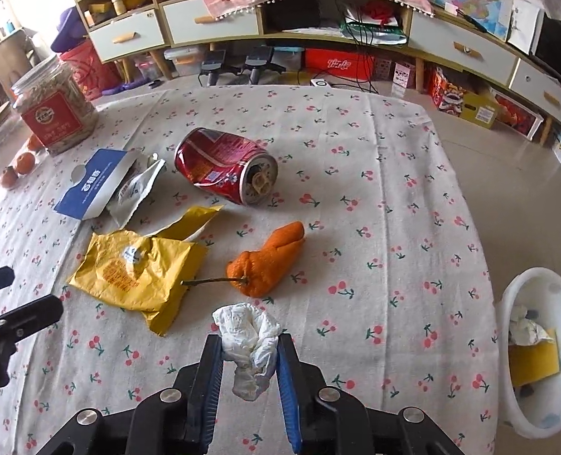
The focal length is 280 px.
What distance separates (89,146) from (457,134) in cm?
109.6

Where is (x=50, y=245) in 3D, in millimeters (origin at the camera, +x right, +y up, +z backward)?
(-249, -9, -230)

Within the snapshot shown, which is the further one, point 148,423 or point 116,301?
point 116,301

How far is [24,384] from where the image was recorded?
14.3cm

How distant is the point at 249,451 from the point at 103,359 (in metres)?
0.14

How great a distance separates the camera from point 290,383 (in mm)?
77

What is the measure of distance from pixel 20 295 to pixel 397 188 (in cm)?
41.0

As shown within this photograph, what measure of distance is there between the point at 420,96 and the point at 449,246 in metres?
1.07

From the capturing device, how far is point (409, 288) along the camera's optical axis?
0.20 m

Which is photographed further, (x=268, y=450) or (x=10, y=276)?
(x=10, y=276)

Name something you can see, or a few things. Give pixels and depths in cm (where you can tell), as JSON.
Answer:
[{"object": "jar", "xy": [55, 110], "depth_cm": 27.8}, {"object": "table", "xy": [406, 206], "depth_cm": 24.2}, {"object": "dented red can", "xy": [225, 166], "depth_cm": 23.7}, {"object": "crumpled white tissue", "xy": [250, 345], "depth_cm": 10.5}, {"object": "white bin", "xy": [542, 352]}, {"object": "orange peel", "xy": [266, 262], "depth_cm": 19.2}]

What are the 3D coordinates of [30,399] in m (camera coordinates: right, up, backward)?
(-0.223, -0.145, -0.136)

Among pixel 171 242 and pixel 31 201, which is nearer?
pixel 171 242

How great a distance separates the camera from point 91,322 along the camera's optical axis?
0.615ft

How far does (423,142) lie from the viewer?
0.31 m

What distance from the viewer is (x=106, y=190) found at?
0.24 m

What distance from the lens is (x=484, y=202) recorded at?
0.67 m

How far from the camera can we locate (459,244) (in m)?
0.23
